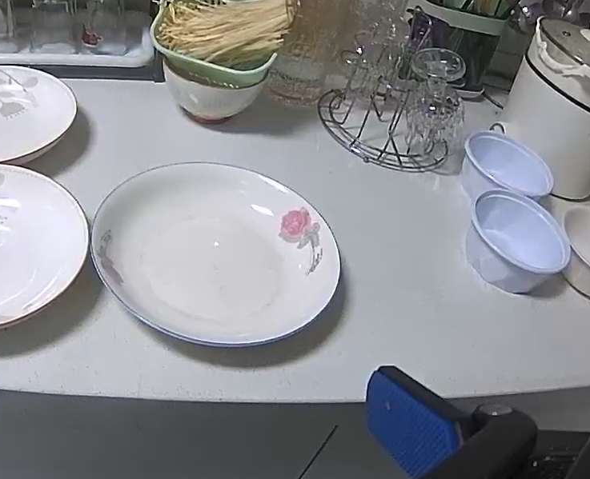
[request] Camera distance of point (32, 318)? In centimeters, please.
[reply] That's 41.6 cm.
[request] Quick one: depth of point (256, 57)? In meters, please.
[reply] That's 0.589 m.
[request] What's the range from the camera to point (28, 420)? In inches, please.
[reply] I'd estimate 15.7 in.
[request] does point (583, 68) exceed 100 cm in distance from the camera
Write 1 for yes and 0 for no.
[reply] 0
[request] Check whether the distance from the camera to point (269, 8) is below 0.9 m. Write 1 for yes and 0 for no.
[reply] 1
